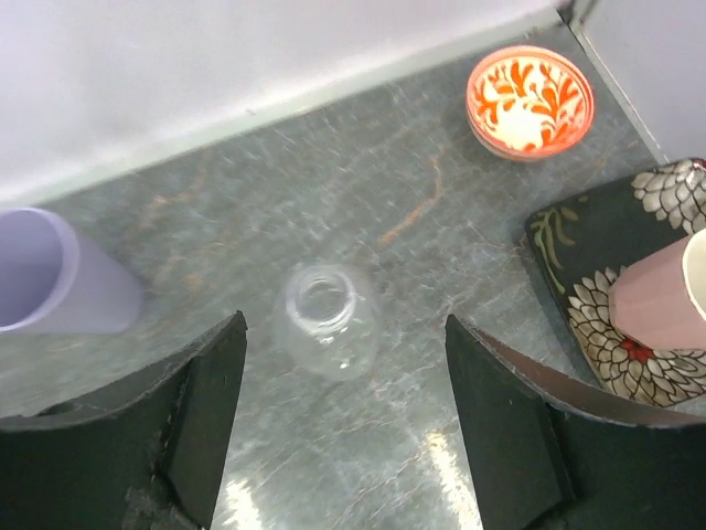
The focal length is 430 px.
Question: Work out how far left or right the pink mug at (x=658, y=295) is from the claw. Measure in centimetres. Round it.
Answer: Around 22 centimetres right.

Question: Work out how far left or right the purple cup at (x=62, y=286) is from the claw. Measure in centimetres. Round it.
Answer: Around 19 centimetres left.

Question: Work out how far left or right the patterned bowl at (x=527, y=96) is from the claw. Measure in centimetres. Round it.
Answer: Around 18 centimetres right.

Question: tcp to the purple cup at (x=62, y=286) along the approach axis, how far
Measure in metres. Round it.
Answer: Around 0.10 metres forward.

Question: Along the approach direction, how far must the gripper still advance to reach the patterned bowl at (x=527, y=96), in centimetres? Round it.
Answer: 33 centimetres in the pointing direction.

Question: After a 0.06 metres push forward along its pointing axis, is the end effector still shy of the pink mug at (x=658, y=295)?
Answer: yes

